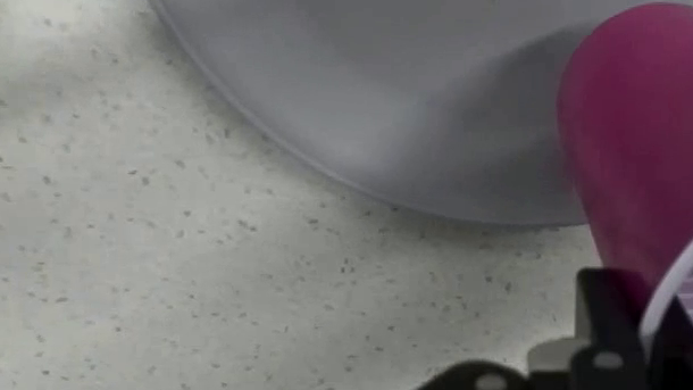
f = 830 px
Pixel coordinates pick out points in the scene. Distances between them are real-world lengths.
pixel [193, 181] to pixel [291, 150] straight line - 46 mm
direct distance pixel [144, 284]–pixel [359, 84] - 118 mm
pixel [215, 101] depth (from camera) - 289 mm
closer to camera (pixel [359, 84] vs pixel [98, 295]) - pixel [359, 84]
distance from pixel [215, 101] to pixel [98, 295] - 95 mm
